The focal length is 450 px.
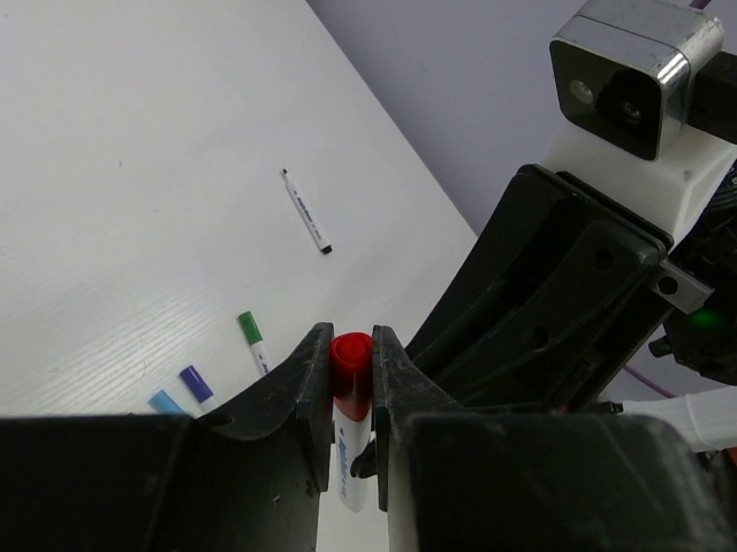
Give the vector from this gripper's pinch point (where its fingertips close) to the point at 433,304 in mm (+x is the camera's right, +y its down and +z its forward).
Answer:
(89, 13, 458)

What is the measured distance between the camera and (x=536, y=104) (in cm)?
66.6

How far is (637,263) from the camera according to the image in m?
0.14

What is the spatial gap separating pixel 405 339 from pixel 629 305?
38.9cm

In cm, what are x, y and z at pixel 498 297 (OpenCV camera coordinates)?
(4.8, 0.6, 17.0)

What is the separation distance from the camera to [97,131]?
39.3 cm

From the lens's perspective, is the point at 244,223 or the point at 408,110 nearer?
the point at 244,223

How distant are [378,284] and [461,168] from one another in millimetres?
325

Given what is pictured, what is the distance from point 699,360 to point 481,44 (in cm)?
58.1

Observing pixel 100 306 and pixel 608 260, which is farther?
pixel 100 306

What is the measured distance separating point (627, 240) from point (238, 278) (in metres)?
0.35

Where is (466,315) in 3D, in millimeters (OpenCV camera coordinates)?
(35, 12, 167)

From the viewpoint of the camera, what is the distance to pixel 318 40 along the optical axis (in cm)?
68.3

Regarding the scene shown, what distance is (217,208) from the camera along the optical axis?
444 mm

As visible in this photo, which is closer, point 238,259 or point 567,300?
point 567,300

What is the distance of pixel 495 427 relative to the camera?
33 millimetres

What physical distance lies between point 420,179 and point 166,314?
1.529 ft

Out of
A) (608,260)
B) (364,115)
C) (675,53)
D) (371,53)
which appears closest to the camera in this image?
(675,53)

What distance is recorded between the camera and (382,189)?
639mm

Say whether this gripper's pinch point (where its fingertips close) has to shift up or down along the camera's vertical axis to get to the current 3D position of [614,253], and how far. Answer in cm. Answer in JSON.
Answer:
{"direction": "up", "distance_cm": 2.5}

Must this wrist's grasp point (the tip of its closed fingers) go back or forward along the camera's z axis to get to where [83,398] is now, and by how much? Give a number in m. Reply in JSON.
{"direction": "forward", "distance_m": 0.158}

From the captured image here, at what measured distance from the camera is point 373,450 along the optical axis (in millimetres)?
154

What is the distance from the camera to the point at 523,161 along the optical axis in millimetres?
714

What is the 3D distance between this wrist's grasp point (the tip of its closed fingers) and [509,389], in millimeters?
64

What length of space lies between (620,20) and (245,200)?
398 millimetres

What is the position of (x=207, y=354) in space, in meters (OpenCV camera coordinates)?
(-0.138, 0.061, 0.378)

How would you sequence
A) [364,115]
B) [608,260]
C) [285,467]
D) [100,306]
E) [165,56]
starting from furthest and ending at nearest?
[364,115] > [165,56] > [100,306] > [608,260] > [285,467]
